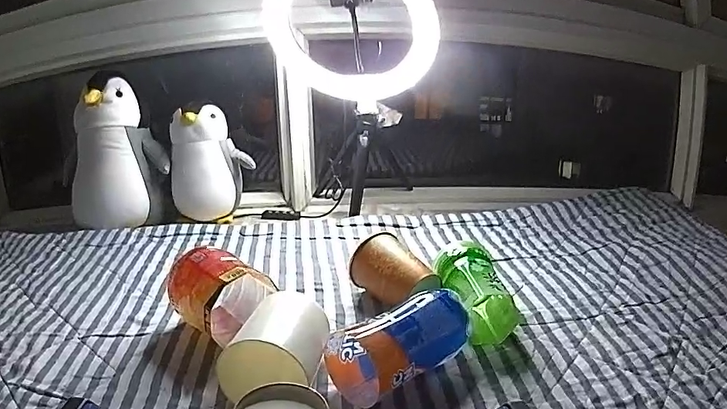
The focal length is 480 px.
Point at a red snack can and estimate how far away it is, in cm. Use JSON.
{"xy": [208, 290], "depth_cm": 43.6}
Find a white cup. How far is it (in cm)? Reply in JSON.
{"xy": [273, 344], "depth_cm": 34.4}
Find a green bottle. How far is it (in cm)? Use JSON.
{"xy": [478, 294], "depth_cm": 42.6}
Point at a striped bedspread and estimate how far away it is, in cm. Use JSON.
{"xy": [639, 349], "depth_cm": 39.4}
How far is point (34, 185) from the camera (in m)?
0.96
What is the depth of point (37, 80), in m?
0.85
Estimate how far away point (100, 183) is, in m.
0.78
